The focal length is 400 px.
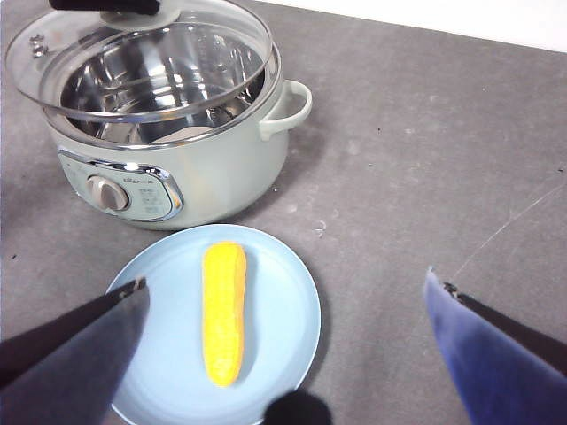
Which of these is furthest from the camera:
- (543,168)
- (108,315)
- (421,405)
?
(543,168)

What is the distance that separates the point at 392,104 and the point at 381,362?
364mm

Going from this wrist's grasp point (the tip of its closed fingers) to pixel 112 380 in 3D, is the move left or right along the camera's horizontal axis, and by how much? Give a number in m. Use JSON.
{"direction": "left", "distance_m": 0.046}

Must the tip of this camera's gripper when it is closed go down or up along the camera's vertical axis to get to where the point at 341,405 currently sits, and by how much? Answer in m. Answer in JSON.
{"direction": "down", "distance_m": 0.134}

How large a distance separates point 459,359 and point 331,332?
26.7cm

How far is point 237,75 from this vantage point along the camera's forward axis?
0.468 meters

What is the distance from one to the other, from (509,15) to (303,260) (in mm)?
537

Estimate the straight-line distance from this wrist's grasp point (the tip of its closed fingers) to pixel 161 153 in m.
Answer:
0.241

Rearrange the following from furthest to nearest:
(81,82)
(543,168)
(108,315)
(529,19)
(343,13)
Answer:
(343,13) → (529,19) → (543,168) → (81,82) → (108,315)

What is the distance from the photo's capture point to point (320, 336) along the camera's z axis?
1.197 feet

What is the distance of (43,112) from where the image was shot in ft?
1.184

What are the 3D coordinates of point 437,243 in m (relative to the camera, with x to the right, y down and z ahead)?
(0.155, 0.035, 0.423)

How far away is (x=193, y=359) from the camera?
1.140ft

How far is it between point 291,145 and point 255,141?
0.488 feet

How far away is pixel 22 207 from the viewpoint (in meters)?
0.465

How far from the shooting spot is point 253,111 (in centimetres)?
36.0

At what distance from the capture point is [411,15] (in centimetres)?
68.9

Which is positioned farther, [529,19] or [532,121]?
[529,19]

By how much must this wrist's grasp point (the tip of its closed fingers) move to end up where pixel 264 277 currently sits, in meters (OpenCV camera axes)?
(-0.026, 0.040, 0.262)

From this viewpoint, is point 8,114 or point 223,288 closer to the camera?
point 223,288

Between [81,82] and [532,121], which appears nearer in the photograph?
[81,82]

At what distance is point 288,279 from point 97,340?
0.300 metres

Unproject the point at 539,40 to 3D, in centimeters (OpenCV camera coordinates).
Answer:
(39.9, -27.5, 64.1)

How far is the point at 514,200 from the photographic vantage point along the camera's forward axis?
0.456 meters

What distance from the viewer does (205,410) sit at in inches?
12.67

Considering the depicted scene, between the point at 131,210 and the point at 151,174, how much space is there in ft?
0.175

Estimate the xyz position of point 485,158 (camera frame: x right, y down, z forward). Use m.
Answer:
(0.242, -0.066, 0.499)
